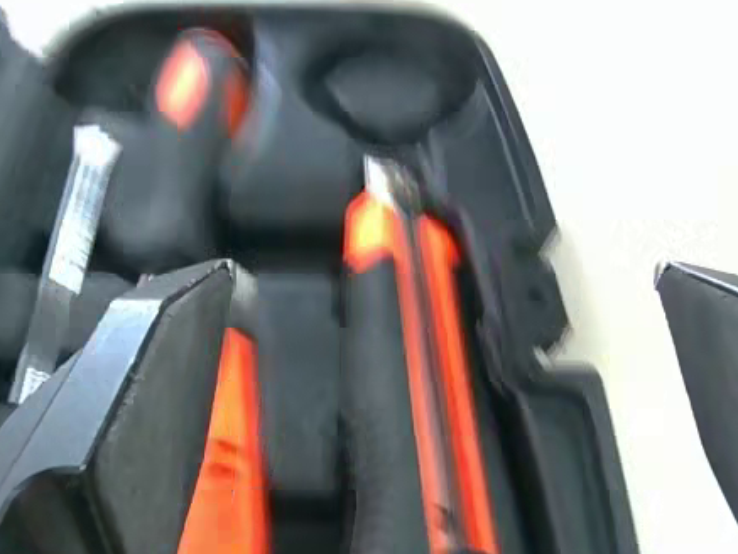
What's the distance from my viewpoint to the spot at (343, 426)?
13.9 cm

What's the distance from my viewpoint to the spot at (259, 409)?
13.8 cm

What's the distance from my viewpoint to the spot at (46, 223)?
17.3 cm

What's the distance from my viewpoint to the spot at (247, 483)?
12.8 cm

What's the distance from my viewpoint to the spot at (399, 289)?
14.9 cm

